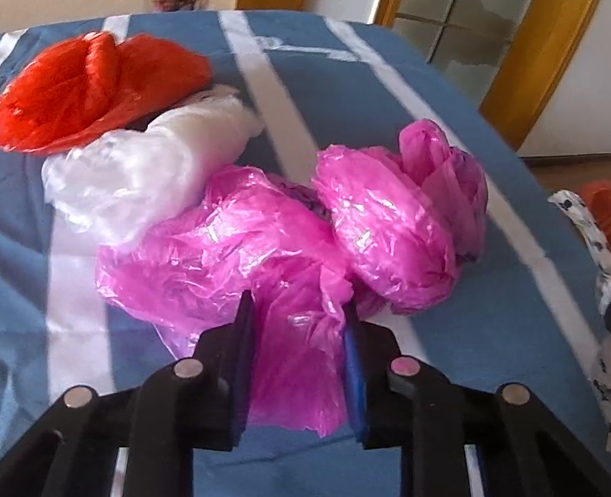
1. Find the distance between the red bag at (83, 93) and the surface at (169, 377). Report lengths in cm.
17.0
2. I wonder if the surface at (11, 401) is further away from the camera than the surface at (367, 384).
Yes.
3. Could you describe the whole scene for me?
Several crumpled plastic bags in pink, white and red-orange lie on a blue cloth with pale stripes. Two black gripper jaws reach in from the bottom, on either side of some pink plastic. Part of a wood-framed door with glass panes shows in the background.
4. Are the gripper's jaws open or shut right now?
Partly open
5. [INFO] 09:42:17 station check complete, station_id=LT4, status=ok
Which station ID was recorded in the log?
The log recorded the station ID as LT4.
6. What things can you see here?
Crumpled plastic bags, a striped cloth, gripper jaws
